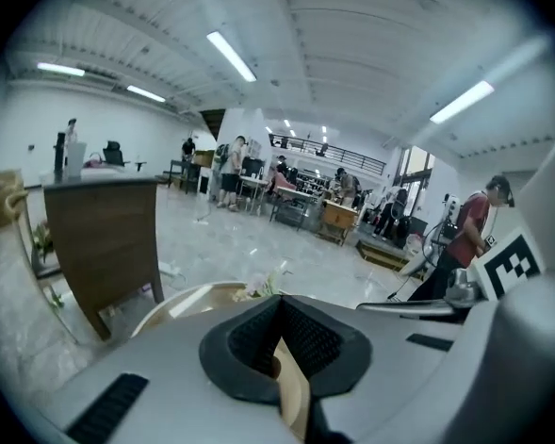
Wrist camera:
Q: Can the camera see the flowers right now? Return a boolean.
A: true
